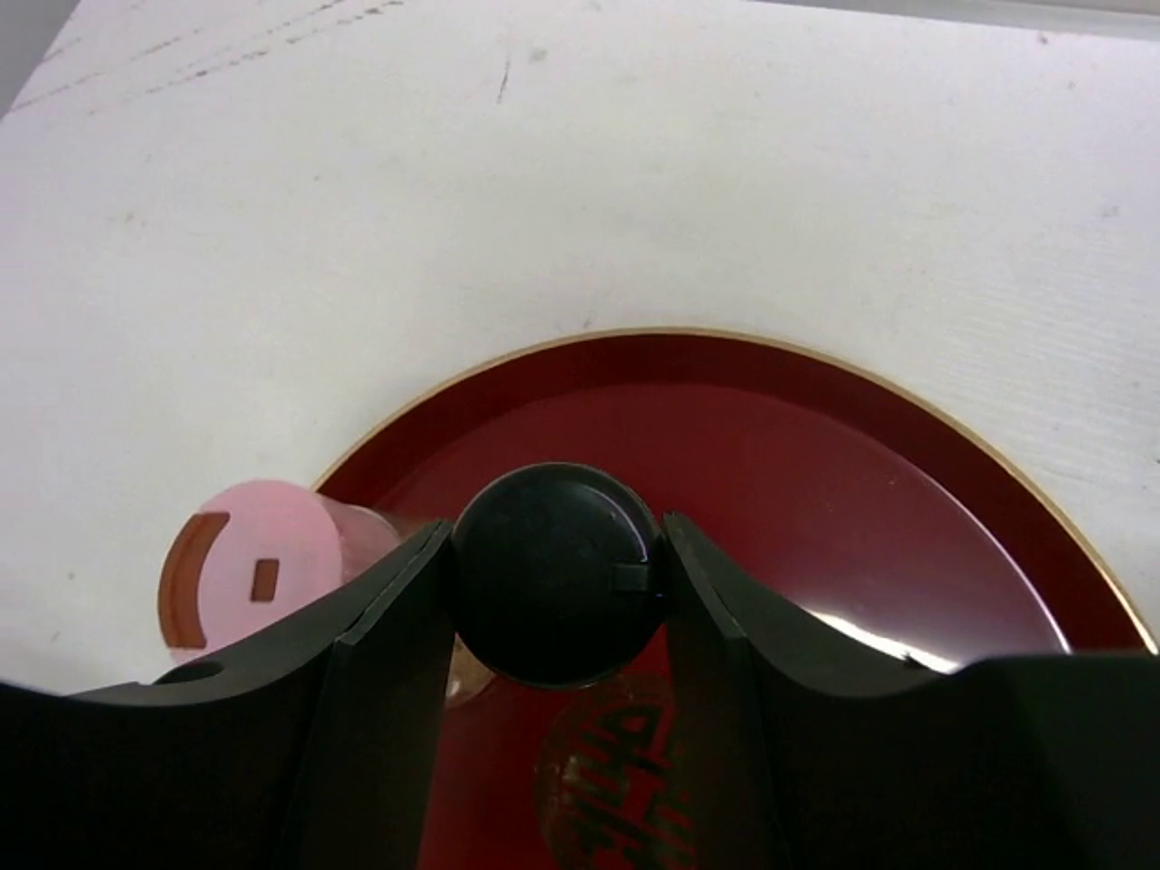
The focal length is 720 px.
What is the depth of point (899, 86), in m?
0.292
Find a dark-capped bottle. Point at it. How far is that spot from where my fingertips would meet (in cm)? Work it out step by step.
Where the fingertips would meet: pixel (559, 534), depth ≈ 14.9 cm
Dark-capped bottle: pixel (553, 571), depth ≈ 12.6 cm
Forward = object depth − fingertip depth = 12.6 − 14.9 = -2.3 cm
Right of the fingertips ≈ 0.0 cm
Down from the fingertips ≈ 0.4 cm
Distance = √(forward² + right² + down²) = √((-2.3)² + 0.0² + 0.4²) = 2.3 cm
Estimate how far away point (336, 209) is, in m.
0.330
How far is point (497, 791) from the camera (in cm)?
23.3
